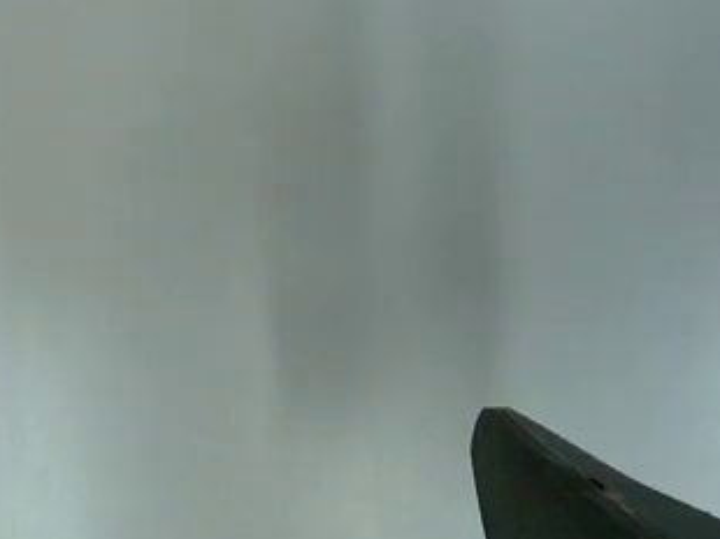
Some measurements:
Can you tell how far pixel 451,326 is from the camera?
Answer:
approx. 10.3 inches
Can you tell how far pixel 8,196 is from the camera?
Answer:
approx. 11.1 inches
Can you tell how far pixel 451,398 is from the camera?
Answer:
approx. 10.3 inches
